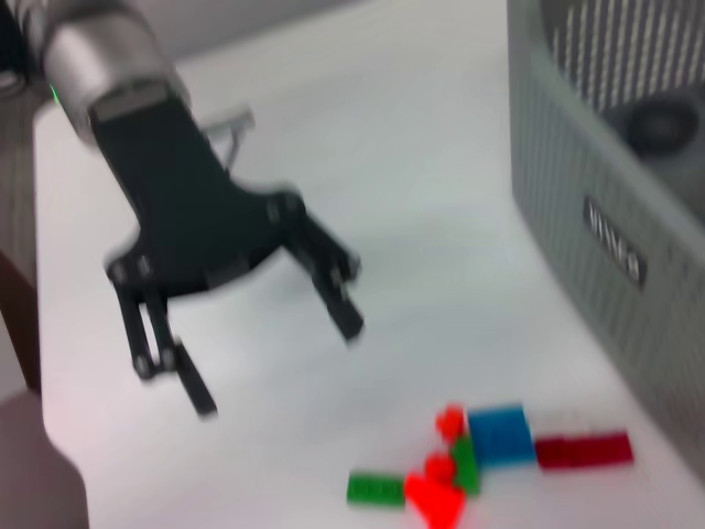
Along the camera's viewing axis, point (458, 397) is 40 cm out.
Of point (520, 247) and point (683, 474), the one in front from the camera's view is point (683, 474).
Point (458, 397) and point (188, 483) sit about 17 cm from each other.
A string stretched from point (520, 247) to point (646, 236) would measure 17 cm.
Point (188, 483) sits 40 cm from the camera.
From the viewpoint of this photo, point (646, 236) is 29 cm away.
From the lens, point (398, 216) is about 50 cm away.
